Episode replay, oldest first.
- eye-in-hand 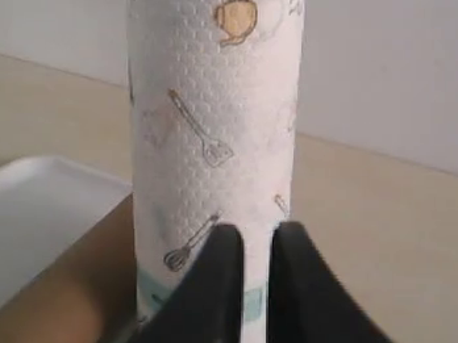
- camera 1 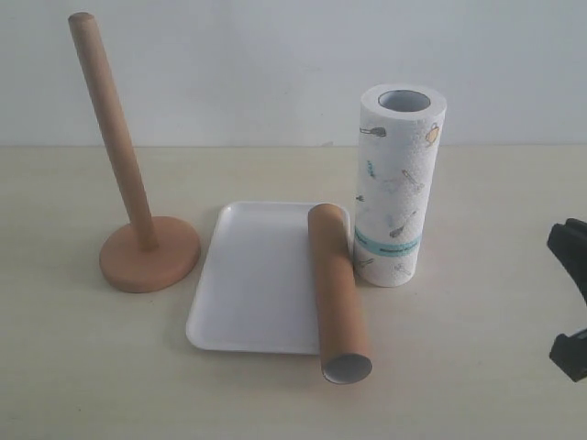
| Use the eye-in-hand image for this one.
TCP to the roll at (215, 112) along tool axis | 159mm |
